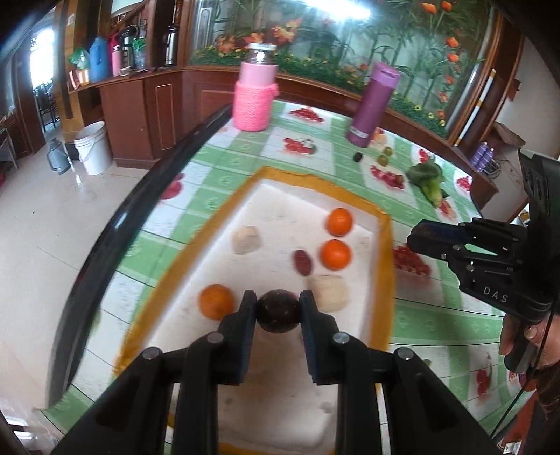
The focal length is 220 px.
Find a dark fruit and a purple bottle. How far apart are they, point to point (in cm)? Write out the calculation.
Dark fruit: pixel (279, 310), depth ≈ 10.7 cm
Purple bottle: pixel (384, 81), depth ≈ 31.7 cm
Gap in the image plane ≈ 43.5 cm
Depth gap = 31.7 - 10.7 = 21.0 cm
Total distance = √(gap in the image plane² + depth gap²) = √(43.5² + 21.0²) = 48.3 cm
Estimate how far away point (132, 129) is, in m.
1.054
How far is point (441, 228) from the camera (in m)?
0.156
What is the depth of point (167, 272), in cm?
15.9
